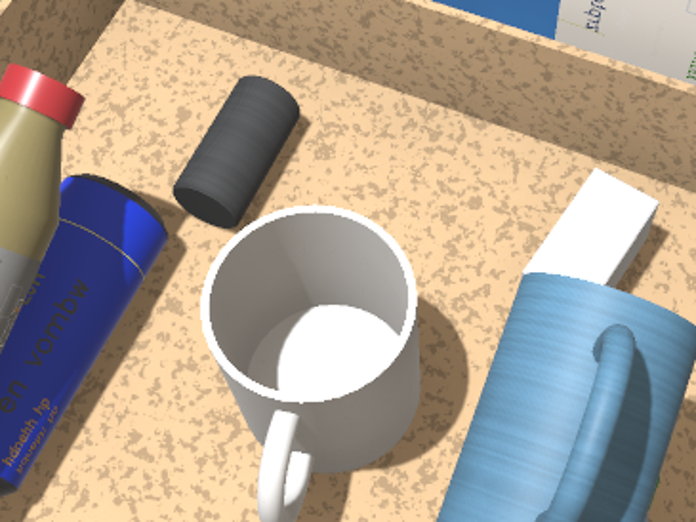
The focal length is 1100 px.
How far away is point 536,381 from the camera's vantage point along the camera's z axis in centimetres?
35.1

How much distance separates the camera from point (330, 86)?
55.4 cm

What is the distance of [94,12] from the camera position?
56.6 cm

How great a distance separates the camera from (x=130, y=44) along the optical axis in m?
0.575

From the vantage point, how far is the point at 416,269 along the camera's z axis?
0.505 meters
